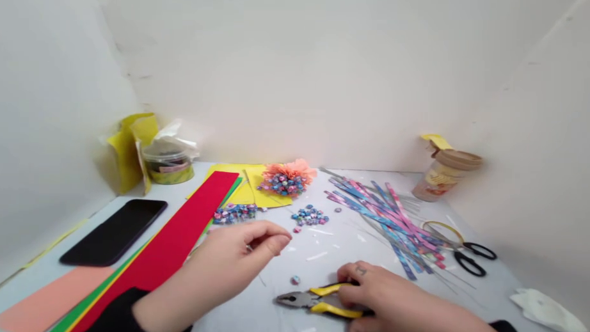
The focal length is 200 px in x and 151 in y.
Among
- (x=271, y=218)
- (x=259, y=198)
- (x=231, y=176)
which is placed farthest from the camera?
(x=231, y=176)

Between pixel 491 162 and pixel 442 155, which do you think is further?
pixel 491 162

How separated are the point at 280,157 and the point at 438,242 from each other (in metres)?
0.509

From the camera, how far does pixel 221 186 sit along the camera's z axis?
481mm

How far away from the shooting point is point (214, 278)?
0.164 metres

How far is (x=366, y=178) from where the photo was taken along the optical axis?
60.5 centimetres

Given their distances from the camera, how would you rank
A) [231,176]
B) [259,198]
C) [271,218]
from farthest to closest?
1. [231,176]
2. [259,198]
3. [271,218]

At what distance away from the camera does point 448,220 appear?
463 millimetres

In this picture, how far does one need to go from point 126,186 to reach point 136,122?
0.183 metres

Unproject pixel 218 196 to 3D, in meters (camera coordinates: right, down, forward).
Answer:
(-0.168, 0.092, 0.447)

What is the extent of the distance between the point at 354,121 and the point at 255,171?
0.683 m

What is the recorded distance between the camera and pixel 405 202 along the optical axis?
516 millimetres

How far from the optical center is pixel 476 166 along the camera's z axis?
43.6 centimetres

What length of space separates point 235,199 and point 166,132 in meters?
0.278

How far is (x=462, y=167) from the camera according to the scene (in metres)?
0.444

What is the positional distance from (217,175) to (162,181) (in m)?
0.124

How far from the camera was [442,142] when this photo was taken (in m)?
0.505

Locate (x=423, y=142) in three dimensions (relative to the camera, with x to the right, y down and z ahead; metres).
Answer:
(0.354, -0.084, 0.550)

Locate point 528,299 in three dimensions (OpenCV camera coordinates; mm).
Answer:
(361, 275, 298)

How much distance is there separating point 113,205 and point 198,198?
0.533 ft

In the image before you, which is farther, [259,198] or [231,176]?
[231,176]

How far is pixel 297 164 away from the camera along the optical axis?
1.768 feet
